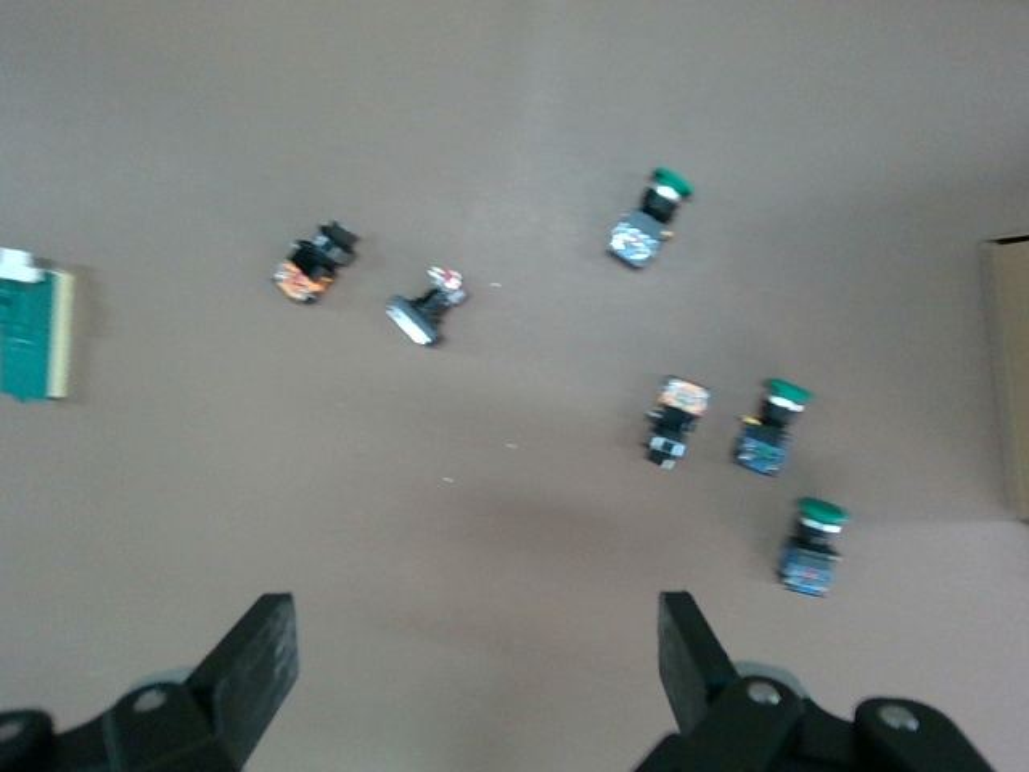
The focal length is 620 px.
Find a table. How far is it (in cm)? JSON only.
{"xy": [476, 658], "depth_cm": 59.7}
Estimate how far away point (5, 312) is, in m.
0.553
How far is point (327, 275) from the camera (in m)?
0.552
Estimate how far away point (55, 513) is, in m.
0.625
